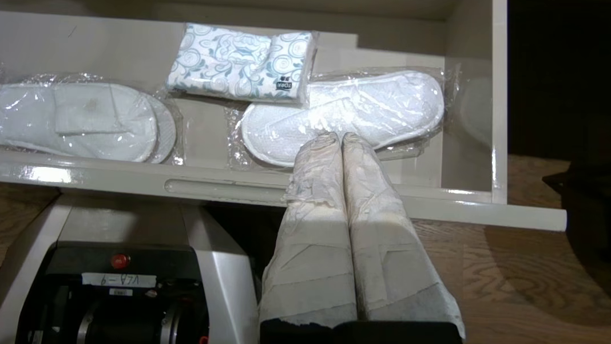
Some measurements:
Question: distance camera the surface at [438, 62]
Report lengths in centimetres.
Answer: about 53.8 centimetres

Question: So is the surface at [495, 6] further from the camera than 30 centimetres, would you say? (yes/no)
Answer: yes

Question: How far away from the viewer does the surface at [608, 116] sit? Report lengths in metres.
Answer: about 0.933 metres

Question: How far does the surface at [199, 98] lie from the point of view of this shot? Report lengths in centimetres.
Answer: about 54.2 centimetres

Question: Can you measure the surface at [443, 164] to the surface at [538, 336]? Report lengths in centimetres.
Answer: about 62.6 centimetres

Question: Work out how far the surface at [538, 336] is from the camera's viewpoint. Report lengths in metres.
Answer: about 0.849 metres

